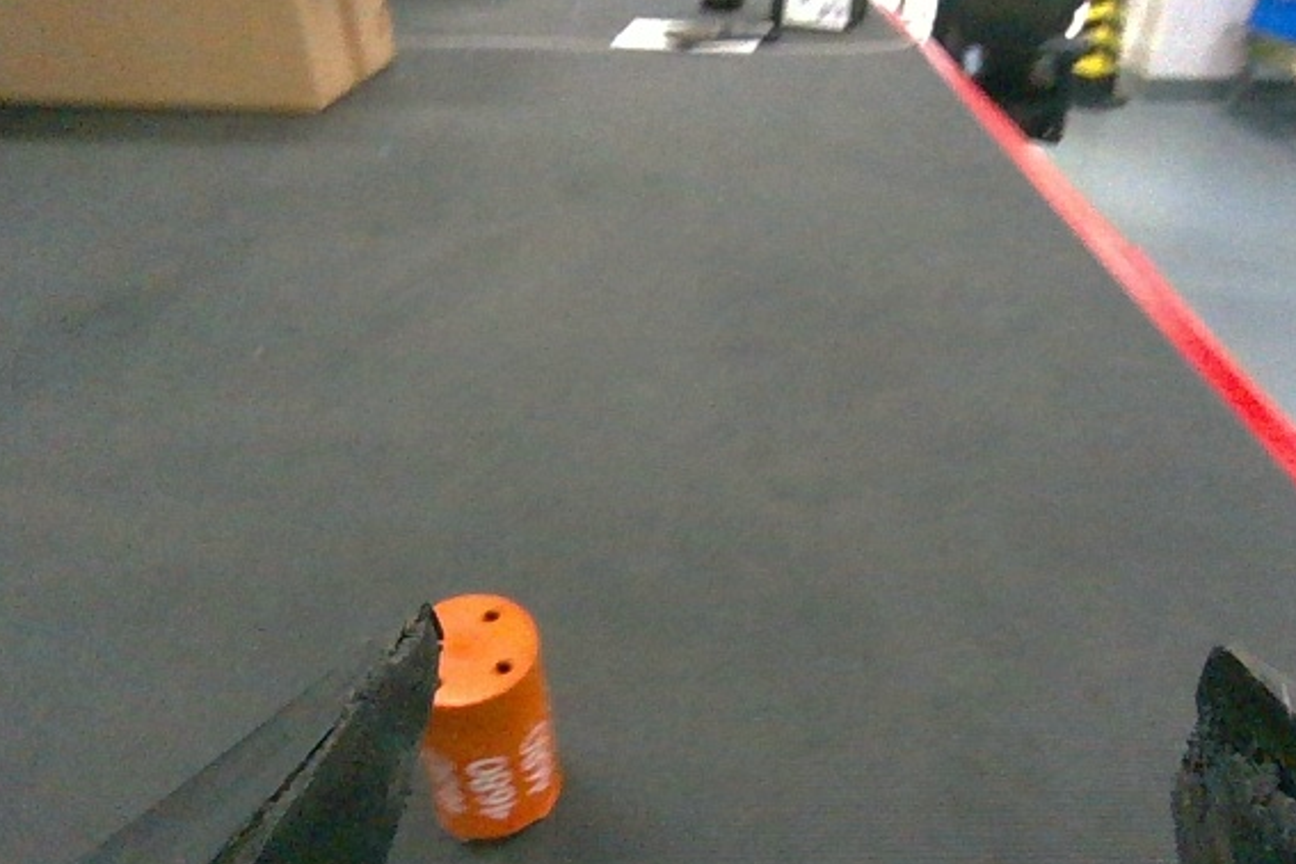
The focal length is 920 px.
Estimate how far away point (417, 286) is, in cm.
69.7
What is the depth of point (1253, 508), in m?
0.492
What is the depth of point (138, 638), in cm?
40.3
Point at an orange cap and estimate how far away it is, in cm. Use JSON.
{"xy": [490, 757], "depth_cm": 29.4}
